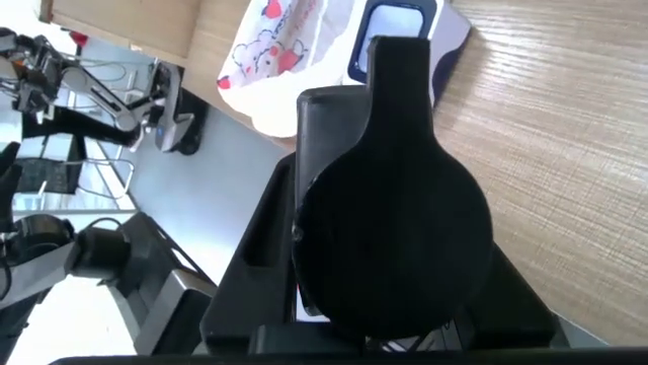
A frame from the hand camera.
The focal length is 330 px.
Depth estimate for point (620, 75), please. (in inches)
10.1

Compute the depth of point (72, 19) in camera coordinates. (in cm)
64.4

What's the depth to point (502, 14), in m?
0.316

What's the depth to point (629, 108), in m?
0.251

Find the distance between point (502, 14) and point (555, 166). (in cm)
15.4

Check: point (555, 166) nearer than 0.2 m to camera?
no

